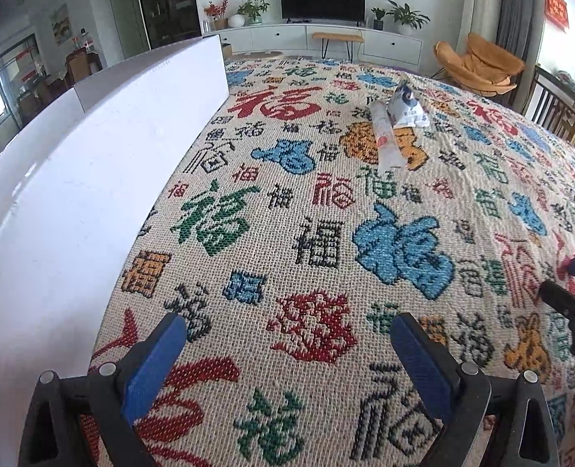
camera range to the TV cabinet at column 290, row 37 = 201.3 centimeters.
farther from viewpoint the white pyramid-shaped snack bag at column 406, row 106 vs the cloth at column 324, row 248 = The white pyramid-shaped snack bag.
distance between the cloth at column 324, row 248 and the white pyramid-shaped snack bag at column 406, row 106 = 20.3 centimeters.
